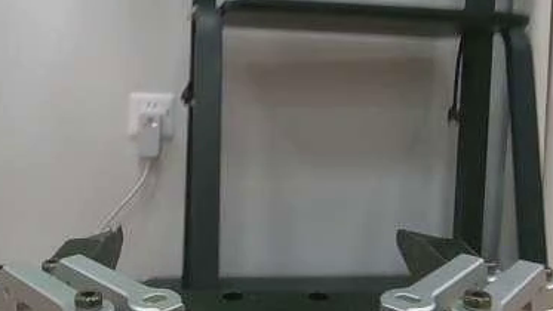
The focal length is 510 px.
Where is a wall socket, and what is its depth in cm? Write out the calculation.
Position in the image: (143, 104)
Edge pixels: (129, 114), (172, 116)
Span in the image = sqrt((172 - 129)^2 + (116 - 114)^2) = 43 px
True span: about 7.3 cm
Depth = focal length * true span / span in the image = 510 * 7.3 / 43 = 86.6 cm
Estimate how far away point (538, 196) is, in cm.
71.5
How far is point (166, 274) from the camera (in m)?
0.89
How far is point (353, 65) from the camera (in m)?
0.90
